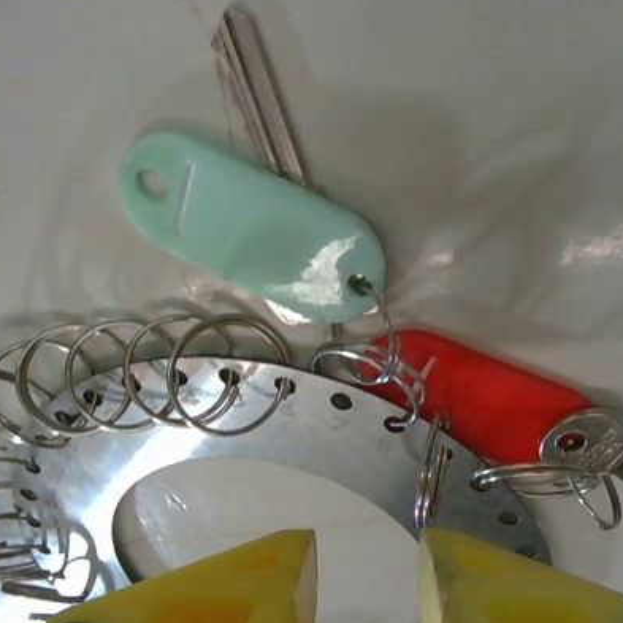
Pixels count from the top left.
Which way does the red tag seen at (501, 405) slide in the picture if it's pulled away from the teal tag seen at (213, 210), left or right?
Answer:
right
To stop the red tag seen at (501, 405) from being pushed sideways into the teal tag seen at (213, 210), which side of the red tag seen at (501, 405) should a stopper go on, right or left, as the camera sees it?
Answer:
left
